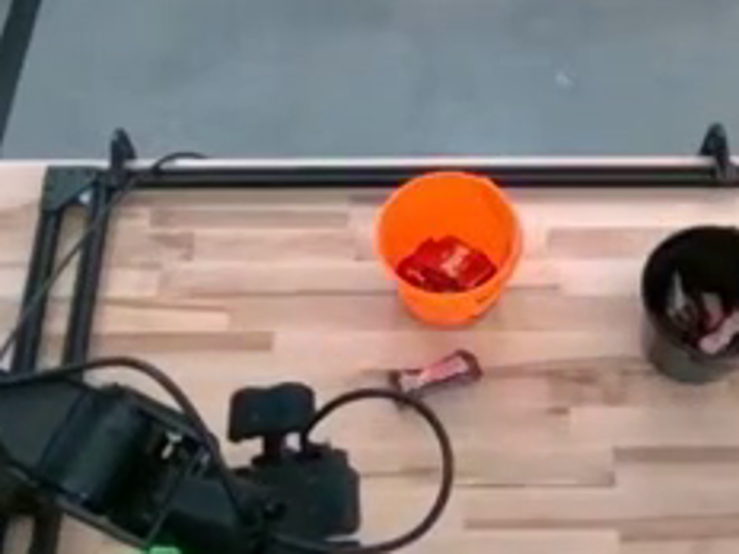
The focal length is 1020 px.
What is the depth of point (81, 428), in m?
0.577
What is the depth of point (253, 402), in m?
0.746
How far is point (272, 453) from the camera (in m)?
0.731
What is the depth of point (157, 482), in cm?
59.4
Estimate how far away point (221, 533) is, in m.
0.574
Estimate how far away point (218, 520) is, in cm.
56.3
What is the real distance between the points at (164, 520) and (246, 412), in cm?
16.7
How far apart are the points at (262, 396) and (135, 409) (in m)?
0.150
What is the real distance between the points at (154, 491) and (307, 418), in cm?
16.0
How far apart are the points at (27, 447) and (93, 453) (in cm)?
3.9
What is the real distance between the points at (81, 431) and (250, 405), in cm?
18.2
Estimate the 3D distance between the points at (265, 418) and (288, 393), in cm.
2.5
